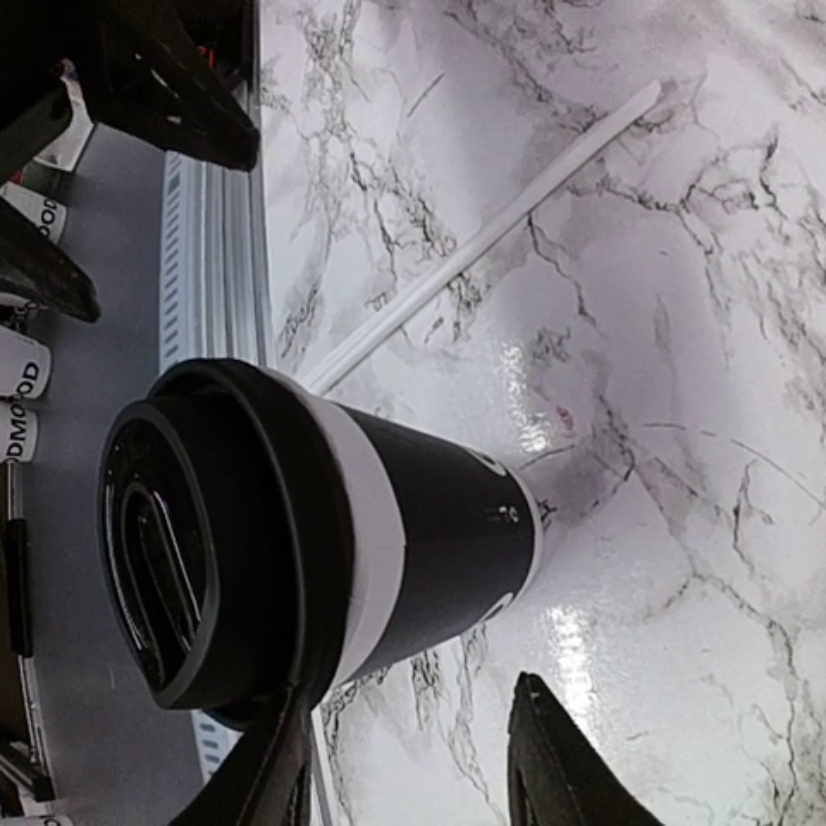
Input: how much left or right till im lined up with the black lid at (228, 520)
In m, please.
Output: left 0.031 m
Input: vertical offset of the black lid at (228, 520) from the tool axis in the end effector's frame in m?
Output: up 0.027 m
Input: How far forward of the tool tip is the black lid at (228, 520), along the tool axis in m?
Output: approx. 0.020 m
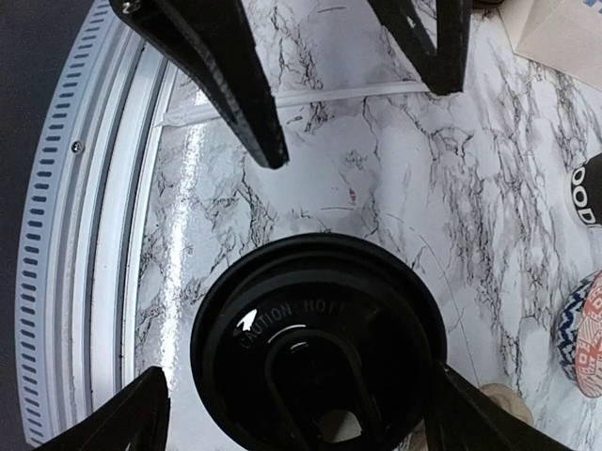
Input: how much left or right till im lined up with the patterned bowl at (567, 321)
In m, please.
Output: right 0.219 m
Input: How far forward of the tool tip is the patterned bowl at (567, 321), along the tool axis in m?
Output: approx. 0.070 m
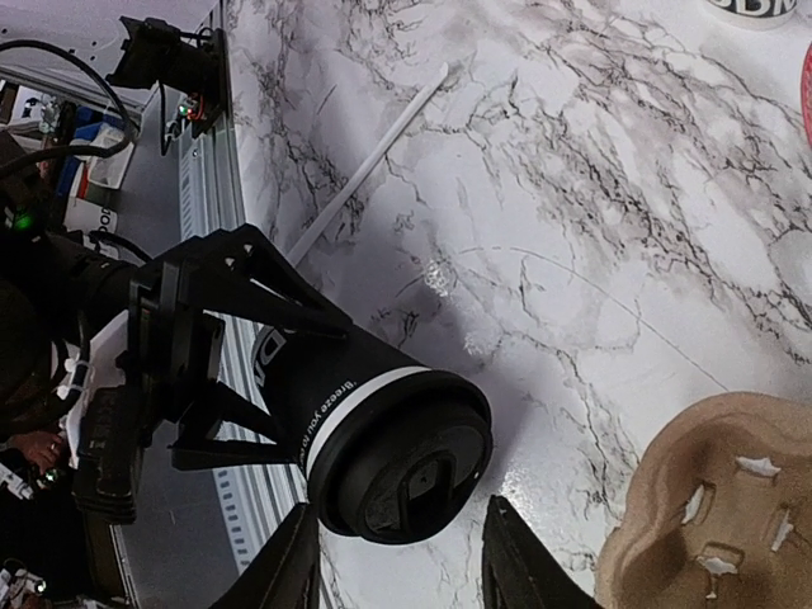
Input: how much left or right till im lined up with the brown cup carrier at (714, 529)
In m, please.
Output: right 0.135 m
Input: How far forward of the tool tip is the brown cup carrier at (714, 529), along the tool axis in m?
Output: approx. 0.016 m
